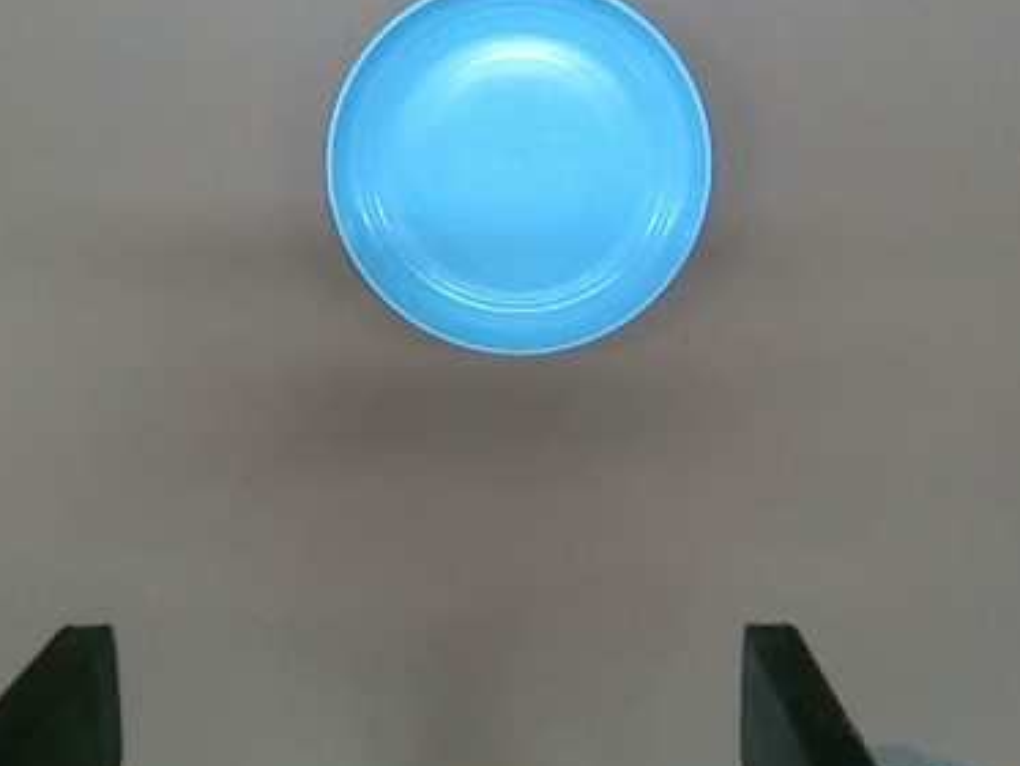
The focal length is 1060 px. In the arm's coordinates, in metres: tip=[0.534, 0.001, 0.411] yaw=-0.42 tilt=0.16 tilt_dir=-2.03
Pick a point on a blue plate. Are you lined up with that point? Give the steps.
Blue plate: pixel (520, 138)
Where the gripper would land: (484, 172)
Gap right in the image ≈ 0.019 m
Gap up in the image ≈ 0.017 m
Image right, in the arm's axes = (cos(yaw), sin(yaw)) = (cos(-0.42), sin(-0.42)) = (0.913, -0.408)
Image up, in the arm's axes = (-sin(yaw), cos(yaw)) = (0.408, 0.913)
Move = gap right * image right + gap up * image up = 0.019 * (0.913, -0.408) + 0.017 * (0.408, 0.913) = (0.024, 0.008) m
Goal = tip + move = (0.534, 0.001) + (0.024, 0.008) = (0.558, 0.009) m
Distance to move = sqrt(0.024^2 + 0.008^2) = 0.025 m
Lined up (within 0.02 m)? 0.025 >= 0.02, so no
